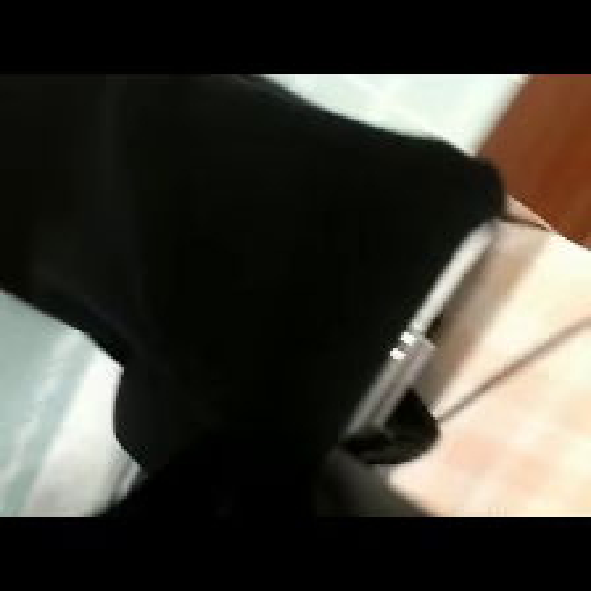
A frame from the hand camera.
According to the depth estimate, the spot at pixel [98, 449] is 45.1 cm from the camera.
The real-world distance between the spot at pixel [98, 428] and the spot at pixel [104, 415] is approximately 1.2 cm.
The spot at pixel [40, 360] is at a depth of 42.3 cm.
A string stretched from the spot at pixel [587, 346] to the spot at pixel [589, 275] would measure 5.9 cm.
